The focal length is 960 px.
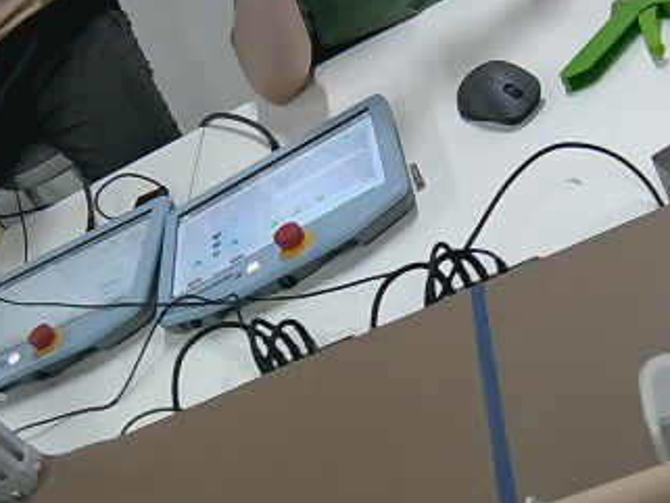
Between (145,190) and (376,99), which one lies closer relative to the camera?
(376,99)

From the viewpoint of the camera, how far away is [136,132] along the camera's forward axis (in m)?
1.563

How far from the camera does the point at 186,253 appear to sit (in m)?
1.069

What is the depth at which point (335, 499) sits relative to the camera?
1.895ft

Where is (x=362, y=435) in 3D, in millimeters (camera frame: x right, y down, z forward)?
(17, 116, 604)

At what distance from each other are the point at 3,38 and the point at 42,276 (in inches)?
24.52

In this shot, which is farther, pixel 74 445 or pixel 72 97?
pixel 72 97

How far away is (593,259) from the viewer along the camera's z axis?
609 millimetres

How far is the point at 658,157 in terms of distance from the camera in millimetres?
706

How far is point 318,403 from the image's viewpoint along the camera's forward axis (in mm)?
649

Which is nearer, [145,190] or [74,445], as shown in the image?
[74,445]

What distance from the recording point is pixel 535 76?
39.38 inches

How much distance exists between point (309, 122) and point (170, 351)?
14.20 inches

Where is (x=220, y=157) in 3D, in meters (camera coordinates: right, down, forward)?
(-0.149, -0.122, 1.268)

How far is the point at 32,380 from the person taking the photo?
1101mm

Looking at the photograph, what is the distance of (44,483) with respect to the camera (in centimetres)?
74.3

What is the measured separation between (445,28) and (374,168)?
0.296 m

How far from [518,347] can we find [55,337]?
2.094 feet

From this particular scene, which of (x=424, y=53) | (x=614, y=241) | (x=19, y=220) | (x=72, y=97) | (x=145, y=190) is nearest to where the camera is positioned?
(x=614, y=241)

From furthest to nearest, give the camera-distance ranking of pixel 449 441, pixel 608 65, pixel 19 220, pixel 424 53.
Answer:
1. pixel 19 220
2. pixel 424 53
3. pixel 608 65
4. pixel 449 441

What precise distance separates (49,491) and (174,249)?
39.8cm

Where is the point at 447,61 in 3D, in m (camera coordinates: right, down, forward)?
(0.131, -0.220, 1.125)

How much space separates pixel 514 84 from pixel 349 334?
0.312 metres
